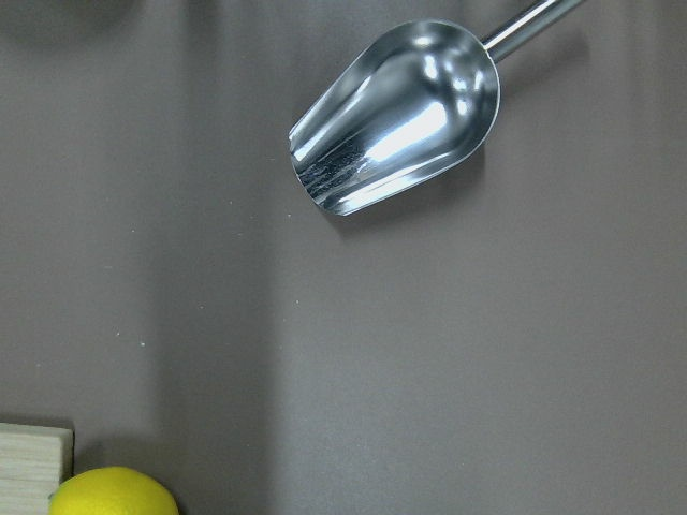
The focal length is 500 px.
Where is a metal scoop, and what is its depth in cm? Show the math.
Position in the image: (403, 113)
Edge pixels: (385, 33), (484, 140)
Apparent span = √((484 - 385)² + (140 - 33)²) = 146 px
True span ≈ 9.5 cm
Distance = focal length · true span / apparent span = 500 · 9.5 / 146 = 32.5 cm
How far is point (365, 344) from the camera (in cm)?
36.3
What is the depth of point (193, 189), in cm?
36.3
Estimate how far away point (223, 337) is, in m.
0.365
